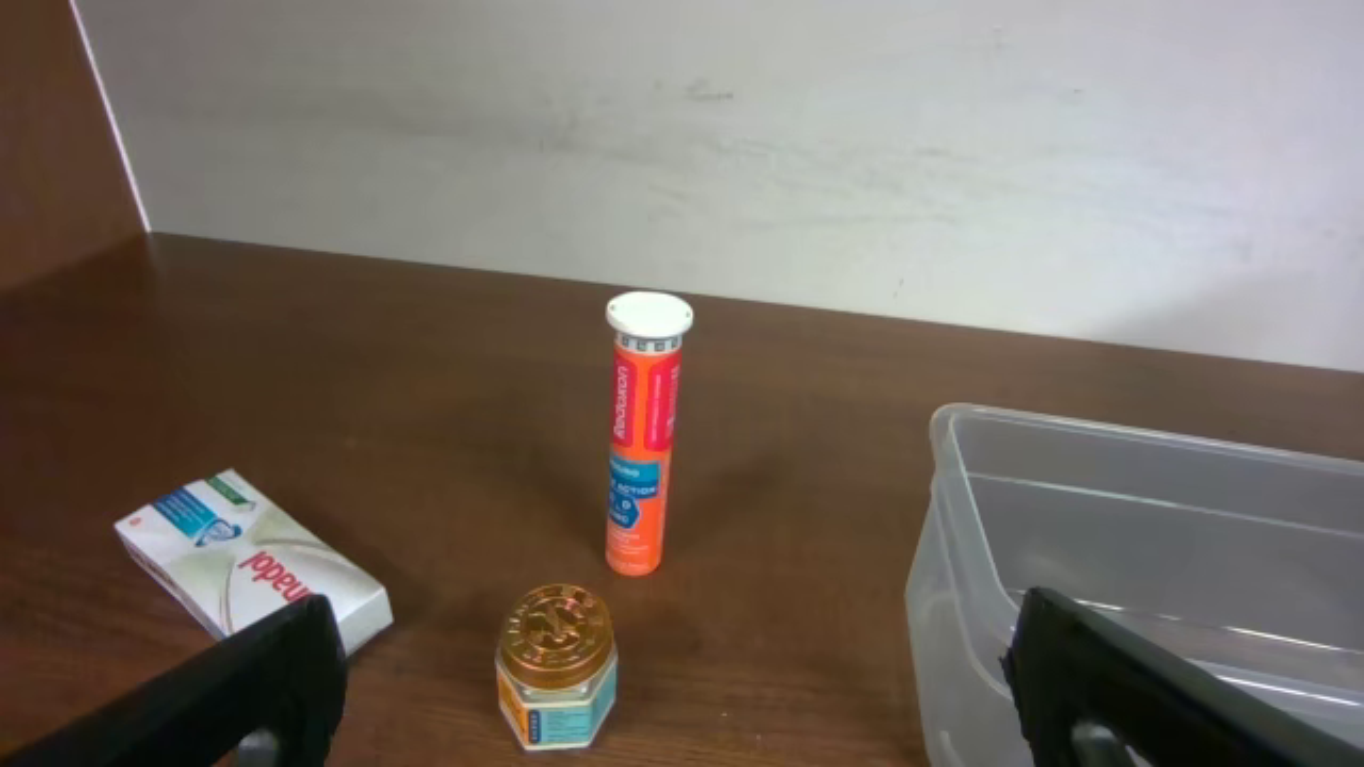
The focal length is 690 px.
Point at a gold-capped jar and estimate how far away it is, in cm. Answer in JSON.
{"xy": [557, 642], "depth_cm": 23.7}
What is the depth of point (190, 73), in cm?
58.7
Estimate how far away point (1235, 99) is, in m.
0.516
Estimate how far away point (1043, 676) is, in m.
0.088
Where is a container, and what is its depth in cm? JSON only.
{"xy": [646, 316], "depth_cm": 27.7}
